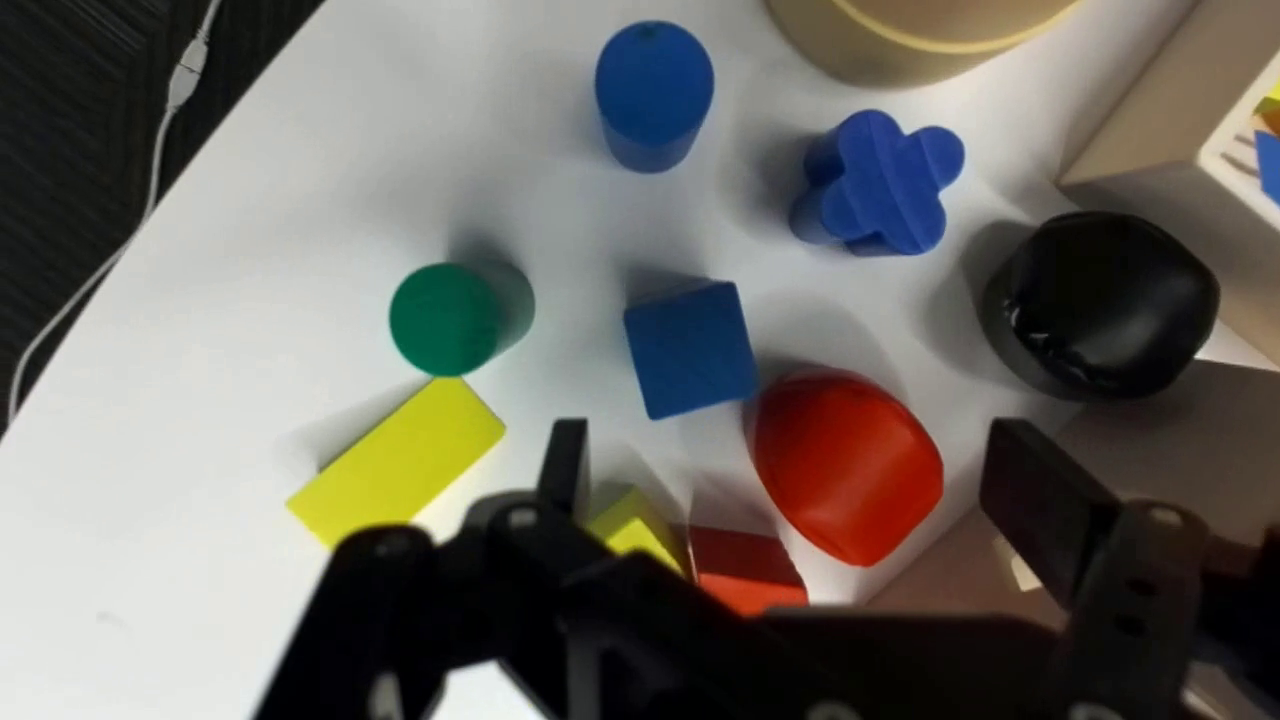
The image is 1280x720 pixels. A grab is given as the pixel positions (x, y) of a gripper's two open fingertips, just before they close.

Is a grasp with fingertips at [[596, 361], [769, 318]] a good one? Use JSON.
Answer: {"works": true}

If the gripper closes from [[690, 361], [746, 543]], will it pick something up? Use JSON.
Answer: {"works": false, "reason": "finger_hits_object"}

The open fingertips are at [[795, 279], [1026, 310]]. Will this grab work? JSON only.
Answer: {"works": false, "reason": "slips"}

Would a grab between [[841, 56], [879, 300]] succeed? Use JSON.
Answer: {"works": false, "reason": "blocked"}

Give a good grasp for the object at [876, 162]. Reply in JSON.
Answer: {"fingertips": [[743, 155], [976, 206]]}

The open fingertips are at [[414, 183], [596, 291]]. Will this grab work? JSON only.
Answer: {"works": false, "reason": "slips"}

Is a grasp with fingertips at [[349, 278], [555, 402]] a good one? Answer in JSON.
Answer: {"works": true}

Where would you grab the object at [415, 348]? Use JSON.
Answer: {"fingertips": [[440, 228], [499, 393]]}

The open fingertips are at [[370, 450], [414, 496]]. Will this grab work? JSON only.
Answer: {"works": false, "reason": "too_narrow"}

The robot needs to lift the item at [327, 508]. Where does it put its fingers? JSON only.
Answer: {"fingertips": [[337, 415], [445, 531]]}

